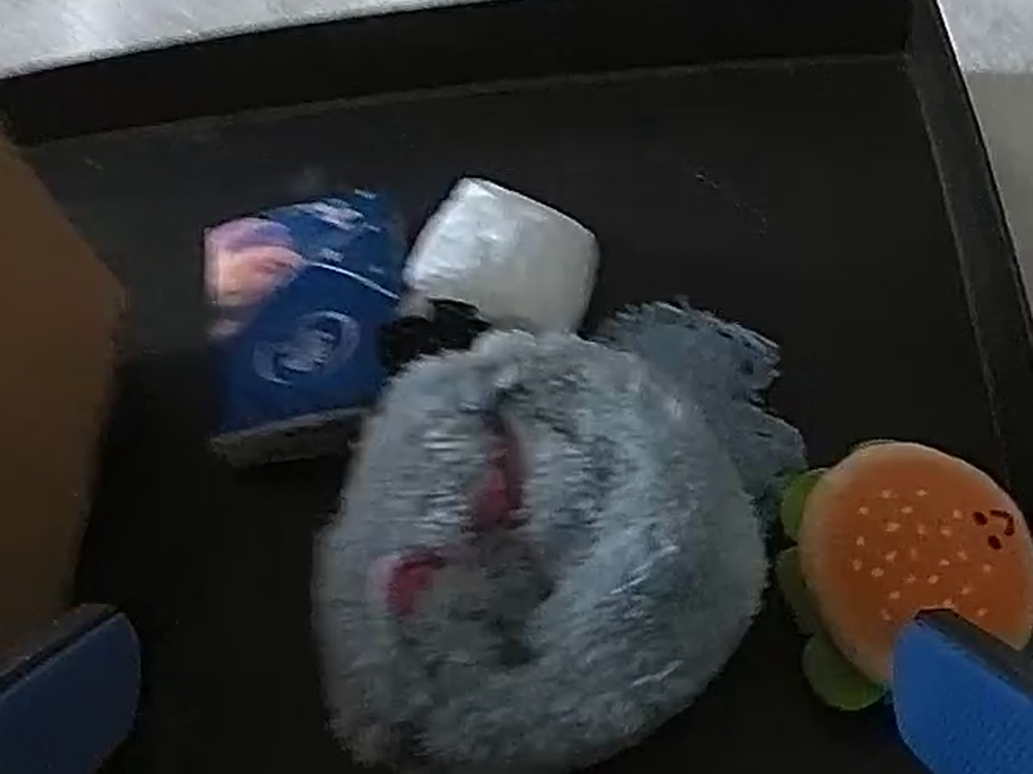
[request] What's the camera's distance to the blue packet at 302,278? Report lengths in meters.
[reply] Roughly 0.269 m from the viewpoint.
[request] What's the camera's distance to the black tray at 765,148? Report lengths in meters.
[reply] Roughly 0.294 m from the viewpoint.
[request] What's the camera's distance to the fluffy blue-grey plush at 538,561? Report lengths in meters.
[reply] Roughly 0.181 m from the viewpoint.
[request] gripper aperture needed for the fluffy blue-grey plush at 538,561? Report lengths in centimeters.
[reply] I'd say 7.3 cm.
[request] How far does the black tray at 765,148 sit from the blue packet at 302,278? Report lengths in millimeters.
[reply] Looks like 121 mm.
